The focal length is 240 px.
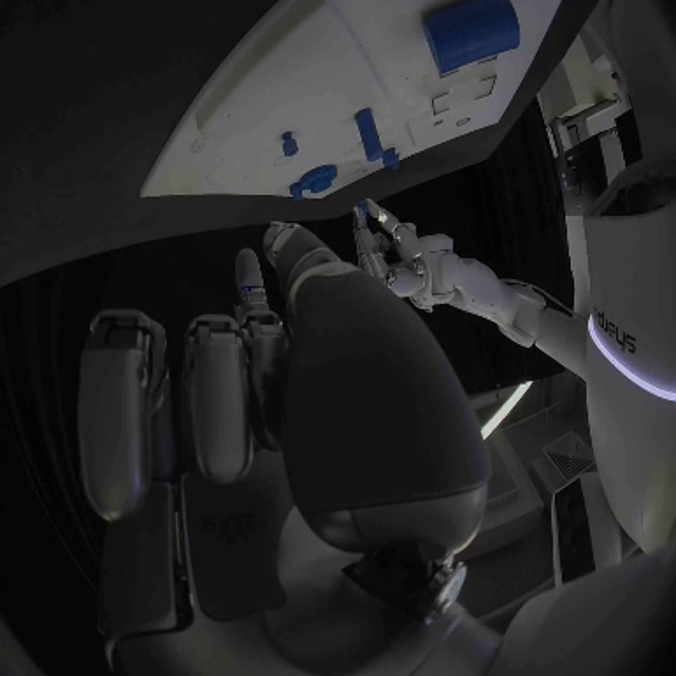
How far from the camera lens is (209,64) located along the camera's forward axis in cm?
8.7

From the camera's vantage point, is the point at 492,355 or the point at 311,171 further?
the point at 492,355

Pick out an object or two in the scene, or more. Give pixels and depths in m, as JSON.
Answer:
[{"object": "board", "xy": [325, 78], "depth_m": 0.117}]

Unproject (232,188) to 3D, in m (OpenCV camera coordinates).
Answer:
(-0.128, -0.149, 0.251)

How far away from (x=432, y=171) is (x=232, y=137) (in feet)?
1.923

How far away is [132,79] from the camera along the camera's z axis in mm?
64

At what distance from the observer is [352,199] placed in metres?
0.574

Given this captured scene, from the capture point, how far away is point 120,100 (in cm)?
7.0

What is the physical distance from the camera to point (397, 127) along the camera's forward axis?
24.7cm

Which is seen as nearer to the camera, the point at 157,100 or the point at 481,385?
the point at 157,100

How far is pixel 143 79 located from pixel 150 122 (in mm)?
36

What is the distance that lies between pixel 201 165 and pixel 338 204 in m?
0.445

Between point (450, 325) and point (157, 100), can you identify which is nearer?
point (157, 100)

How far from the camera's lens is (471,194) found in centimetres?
116.3

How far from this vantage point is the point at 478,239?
1193mm

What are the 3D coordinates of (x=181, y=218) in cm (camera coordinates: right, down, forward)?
(-21.3, -13.0, 26.2)

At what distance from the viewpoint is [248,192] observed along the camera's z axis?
28.7 cm

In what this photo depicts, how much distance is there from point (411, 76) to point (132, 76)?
8.43 inches
